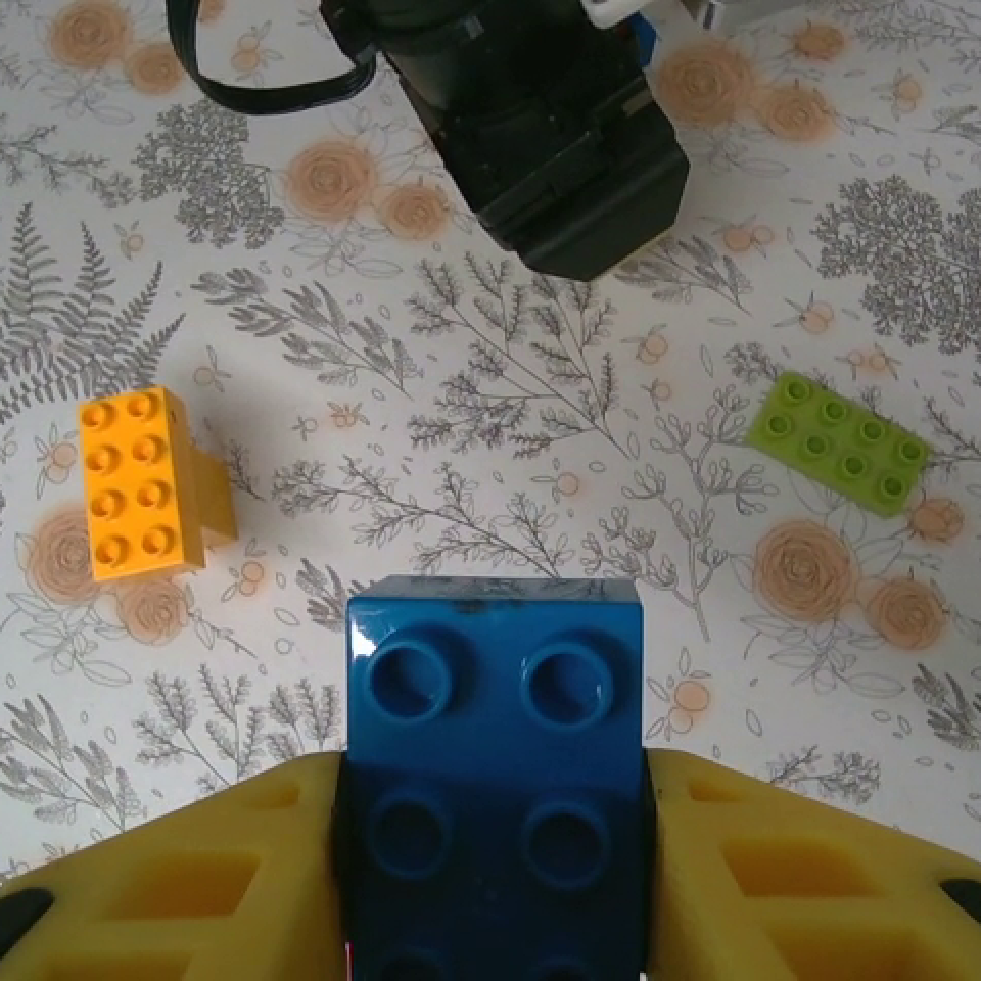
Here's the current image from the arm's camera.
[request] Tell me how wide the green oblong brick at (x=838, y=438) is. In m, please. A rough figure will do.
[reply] 0.03
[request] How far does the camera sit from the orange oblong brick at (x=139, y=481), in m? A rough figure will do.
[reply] 0.27
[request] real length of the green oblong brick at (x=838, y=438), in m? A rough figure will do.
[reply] 0.06
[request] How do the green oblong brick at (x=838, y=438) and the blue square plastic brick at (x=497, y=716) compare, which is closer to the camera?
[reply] blue square plastic brick
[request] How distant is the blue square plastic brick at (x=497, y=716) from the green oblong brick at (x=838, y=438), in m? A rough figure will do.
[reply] 0.27
